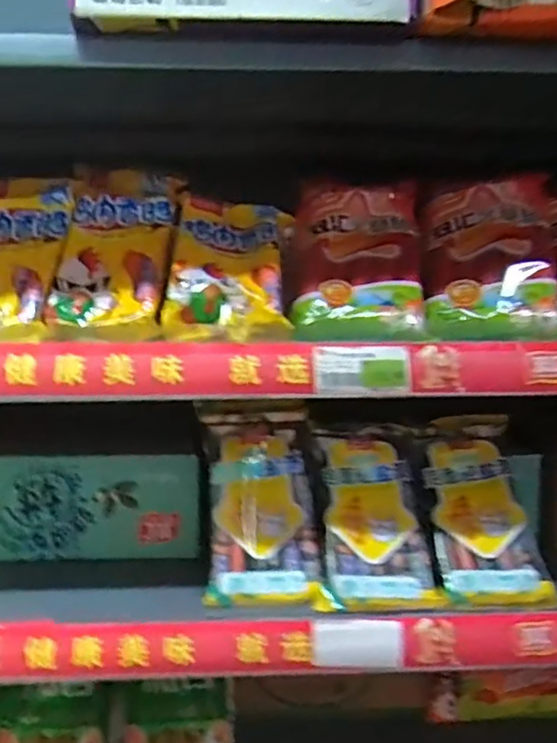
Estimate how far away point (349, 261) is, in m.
0.597
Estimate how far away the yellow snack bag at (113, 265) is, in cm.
63.1
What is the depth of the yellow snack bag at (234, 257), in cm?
61.9
